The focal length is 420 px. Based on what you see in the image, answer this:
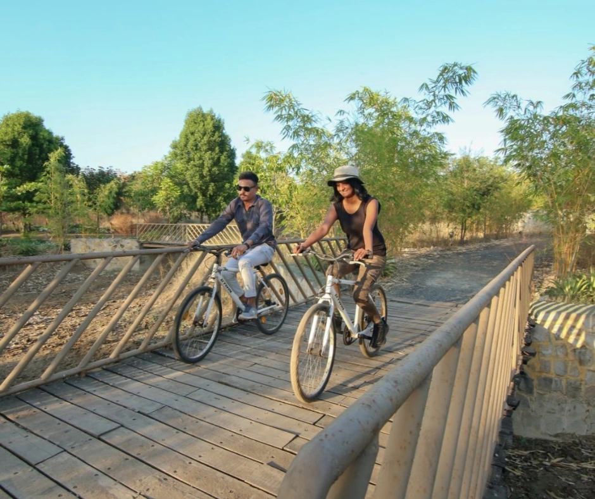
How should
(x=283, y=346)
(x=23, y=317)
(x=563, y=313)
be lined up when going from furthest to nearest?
(x=563, y=313) > (x=283, y=346) > (x=23, y=317)

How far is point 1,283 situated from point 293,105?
1160 cm

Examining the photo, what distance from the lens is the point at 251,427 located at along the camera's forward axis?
2.46 meters

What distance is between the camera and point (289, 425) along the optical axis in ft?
8.18

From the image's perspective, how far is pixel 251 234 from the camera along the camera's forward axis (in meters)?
3.82

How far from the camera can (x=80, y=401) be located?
8.93ft

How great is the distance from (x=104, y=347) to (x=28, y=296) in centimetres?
734

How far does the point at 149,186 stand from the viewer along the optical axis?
25.9 m

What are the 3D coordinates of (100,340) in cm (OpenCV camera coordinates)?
(-144, 67, 311)

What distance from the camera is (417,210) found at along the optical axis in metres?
9.45

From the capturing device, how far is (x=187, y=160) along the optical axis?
92.9ft

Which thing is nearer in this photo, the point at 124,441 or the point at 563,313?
the point at 124,441

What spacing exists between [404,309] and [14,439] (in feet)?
15.6

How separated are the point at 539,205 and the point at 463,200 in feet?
15.2

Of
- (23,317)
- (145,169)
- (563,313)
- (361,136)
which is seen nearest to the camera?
(23,317)

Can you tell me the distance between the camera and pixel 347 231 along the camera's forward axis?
3.36m

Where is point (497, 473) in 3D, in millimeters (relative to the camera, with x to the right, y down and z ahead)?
(1041, 1163, 2197)

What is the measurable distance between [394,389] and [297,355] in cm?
200

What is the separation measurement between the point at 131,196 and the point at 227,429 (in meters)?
25.6

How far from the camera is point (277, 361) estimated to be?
11.9 ft

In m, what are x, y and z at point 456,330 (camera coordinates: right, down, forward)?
(0.42, 0.22, 1.13)

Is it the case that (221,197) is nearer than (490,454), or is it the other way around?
(490,454)

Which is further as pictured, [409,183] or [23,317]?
[409,183]
